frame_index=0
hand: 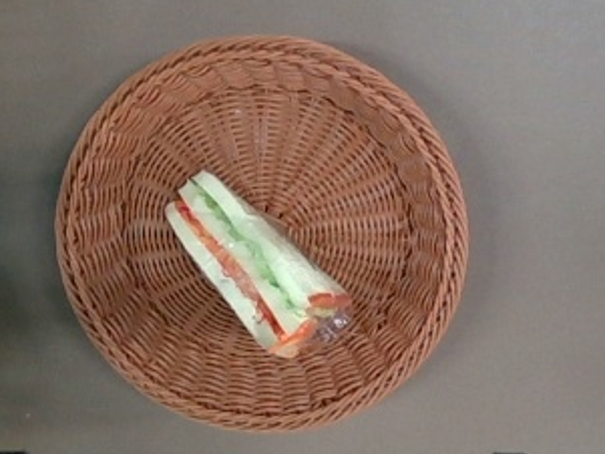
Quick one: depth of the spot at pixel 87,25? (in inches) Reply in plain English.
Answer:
Along the camera's viewing axis, the spot at pixel 87,25 is 22.8 inches out.
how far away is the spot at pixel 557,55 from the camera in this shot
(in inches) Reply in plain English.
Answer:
The camera's distance to the spot at pixel 557,55 comes out to 22.3 inches.
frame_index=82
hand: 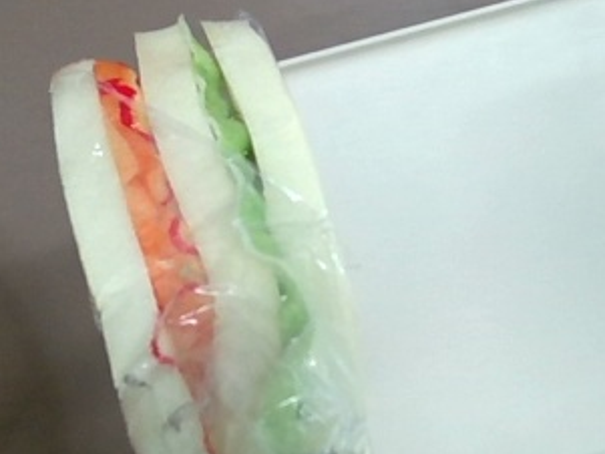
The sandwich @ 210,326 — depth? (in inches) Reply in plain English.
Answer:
Looking through the camera, the sandwich @ 210,326 is about 4.8 inches away.
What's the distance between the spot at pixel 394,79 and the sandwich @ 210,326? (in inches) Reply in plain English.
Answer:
From the spot at pixel 394,79 to the sandwich @ 210,326 it is 11.8 inches.
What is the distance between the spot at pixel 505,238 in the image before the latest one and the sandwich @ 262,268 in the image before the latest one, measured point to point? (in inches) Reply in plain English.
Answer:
The straight-line distance between the spot at pixel 505,238 in the image before the latest one and the sandwich @ 262,268 in the image before the latest one is 8.0 inches.
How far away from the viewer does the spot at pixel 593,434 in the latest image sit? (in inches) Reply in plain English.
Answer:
The distance between the lens and the spot at pixel 593,434 in the latest image is 16.5 inches.
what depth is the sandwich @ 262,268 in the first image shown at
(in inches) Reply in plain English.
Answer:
The distance from the camera to the sandwich @ 262,268 in the first image shown is 20.3 inches.
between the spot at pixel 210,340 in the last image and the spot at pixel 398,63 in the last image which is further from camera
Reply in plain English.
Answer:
As for the spot at pixel 210,340 in the last image and the spot at pixel 398,63 in the last image, the farther away is the spot at pixel 398,63 in the last image.
